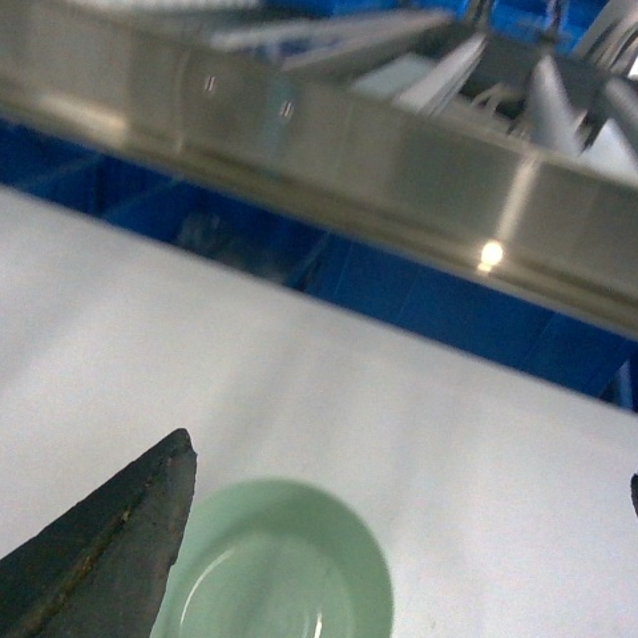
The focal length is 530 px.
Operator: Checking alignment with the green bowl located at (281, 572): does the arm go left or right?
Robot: Left.
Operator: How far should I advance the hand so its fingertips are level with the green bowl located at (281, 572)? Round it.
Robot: 11 cm.
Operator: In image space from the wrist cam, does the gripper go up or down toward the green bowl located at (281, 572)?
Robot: Down.
